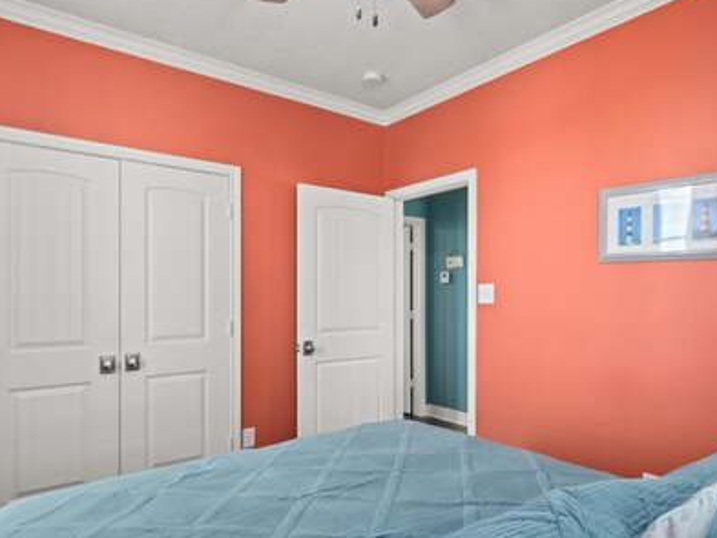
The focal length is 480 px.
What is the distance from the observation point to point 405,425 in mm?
2024

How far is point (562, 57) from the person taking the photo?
264 cm

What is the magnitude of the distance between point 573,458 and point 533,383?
46 centimetres

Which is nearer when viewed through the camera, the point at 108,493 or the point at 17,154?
the point at 108,493

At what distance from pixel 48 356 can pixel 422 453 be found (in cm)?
202

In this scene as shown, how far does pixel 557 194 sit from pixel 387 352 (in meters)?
1.75

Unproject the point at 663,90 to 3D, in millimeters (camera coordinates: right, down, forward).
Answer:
(1476, -858, 2191)

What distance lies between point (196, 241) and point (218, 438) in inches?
48.5

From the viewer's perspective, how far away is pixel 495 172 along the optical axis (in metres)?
3.03

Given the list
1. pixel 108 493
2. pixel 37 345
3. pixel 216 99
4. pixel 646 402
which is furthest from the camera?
pixel 216 99

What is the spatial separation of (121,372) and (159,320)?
0.35 metres

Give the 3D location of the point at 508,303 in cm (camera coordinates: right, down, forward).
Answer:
(96, 22, 292)

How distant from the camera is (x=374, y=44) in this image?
9.36 ft

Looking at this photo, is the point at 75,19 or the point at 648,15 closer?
the point at 648,15

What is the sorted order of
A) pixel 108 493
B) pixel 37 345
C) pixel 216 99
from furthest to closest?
pixel 216 99, pixel 37 345, pixel 108 493

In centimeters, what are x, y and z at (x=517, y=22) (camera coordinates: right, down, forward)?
(87, -132, 255)

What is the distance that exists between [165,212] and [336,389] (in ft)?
5.30

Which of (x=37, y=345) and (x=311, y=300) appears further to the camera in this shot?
(x=311, y=300)

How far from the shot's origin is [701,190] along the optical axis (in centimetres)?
202

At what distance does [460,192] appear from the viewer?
4806 mm

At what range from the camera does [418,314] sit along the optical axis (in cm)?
513

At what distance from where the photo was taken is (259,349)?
327cm

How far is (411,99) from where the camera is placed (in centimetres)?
362
